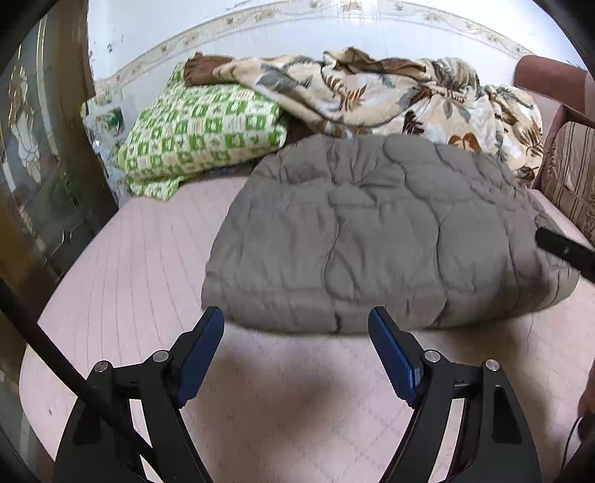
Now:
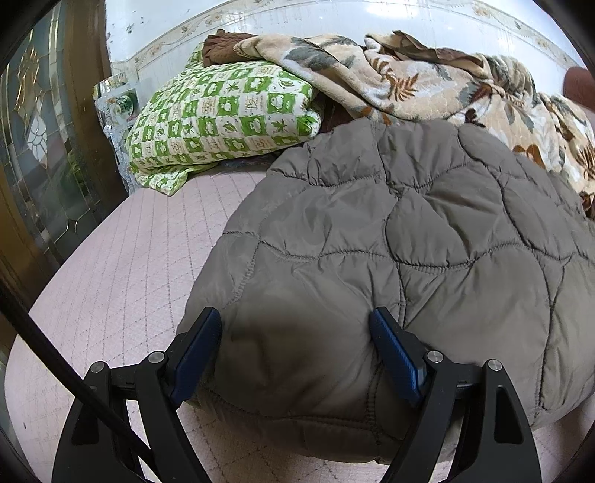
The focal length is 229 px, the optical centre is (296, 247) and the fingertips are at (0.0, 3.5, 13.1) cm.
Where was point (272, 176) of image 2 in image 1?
[254, 178]
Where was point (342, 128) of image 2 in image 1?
[301, 142]
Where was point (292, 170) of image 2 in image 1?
[269, 173]
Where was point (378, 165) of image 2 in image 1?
[326, 169]
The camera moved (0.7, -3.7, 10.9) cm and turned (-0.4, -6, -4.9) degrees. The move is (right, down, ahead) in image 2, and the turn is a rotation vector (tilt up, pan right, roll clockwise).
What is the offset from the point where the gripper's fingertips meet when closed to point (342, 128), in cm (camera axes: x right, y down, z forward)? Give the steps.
In image 1: (301, 142)
Lens distortion: too large to triangulate
Estimated depth ≈ 21.6 cm
Right of the camera ≈ 4.9 cm
Down from the camera ≈ -12.6 cm
From the fingertips = (right, down, depth) - fingertips = (4.9, -12.6, 21.6) - (0.0, 3.5, 13.1) = (4.9, -16.1, 8.5) cm
Between the fingers? no
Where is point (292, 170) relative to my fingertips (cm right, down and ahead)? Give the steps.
In image 1: (269, 173)
Lens distortion: small
Corrected for the turn = (269, 173) rotated by (0.4, 6, 4.9) degrees = (299, 171)
Disparity in x = 299 - 292 = 7 px, too small to triangulate
Estimated depth ≈ 22.0 cm
Right of the camera ≈ -0.3 cm
Down from the camera ≈ -7.7 cm
From the fingertips = (right, down, depth) - fingertips = (-0.3, -7.7, 22.0) - (0.0, 3.5, 13.1) = (-0.3, -11.2, 8.9) cm
Between the fingers? no
